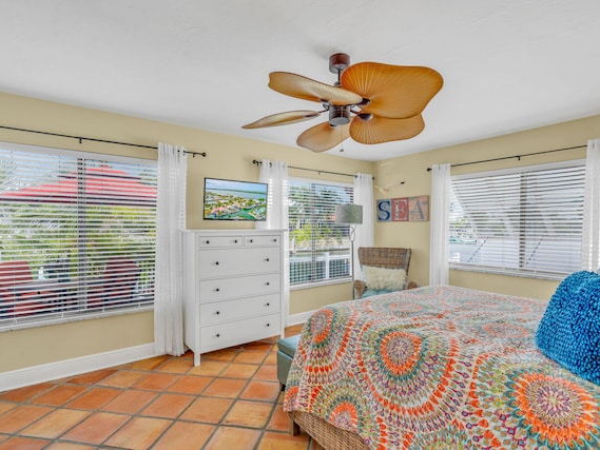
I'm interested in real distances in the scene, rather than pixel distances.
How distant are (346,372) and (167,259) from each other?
2252 millimetres

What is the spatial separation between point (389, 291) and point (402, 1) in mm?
3227

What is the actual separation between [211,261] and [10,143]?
1.91 m

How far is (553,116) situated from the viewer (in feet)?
9.67

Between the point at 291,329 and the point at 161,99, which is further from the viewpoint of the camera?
the point at 291,329

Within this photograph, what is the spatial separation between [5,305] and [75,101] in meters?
1.82

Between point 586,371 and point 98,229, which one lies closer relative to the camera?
point 586,371

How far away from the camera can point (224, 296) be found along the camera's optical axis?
3.13 meters

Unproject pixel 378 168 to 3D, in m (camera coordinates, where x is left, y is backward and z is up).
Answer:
(-1.26, -4.96, 0.92)

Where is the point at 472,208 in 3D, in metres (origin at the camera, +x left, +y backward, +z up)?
(-2.16, -3.82, 0.21)

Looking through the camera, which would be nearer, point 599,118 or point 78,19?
point 78,19

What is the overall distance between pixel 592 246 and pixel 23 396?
16.6 ft

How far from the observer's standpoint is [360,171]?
191 inches

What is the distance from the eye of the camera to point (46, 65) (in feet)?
6.94

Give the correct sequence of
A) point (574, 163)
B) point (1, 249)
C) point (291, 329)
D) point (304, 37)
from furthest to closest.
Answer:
point (291, 329) → point (574, 163) → point (1, 249) → point (304, 37)

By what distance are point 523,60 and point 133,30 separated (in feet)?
7.89

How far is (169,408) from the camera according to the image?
7.52 ft

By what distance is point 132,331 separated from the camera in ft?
10.3

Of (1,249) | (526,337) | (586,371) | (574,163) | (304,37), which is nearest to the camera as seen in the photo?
(586,371)

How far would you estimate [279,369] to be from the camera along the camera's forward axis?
2.35 metres

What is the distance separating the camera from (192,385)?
8.63ft

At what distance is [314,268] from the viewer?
4447mm

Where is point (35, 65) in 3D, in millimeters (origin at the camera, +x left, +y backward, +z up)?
(1807, -2114, 1087)
